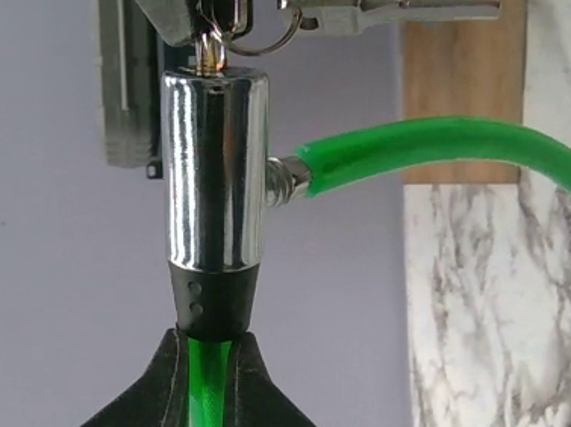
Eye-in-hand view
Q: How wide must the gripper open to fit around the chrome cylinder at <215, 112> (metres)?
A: Best guess: 0.020 m.
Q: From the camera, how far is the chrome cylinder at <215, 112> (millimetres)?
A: Estimated at 113 mm.
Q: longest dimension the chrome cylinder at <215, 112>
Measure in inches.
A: Roughly 1.6 in.
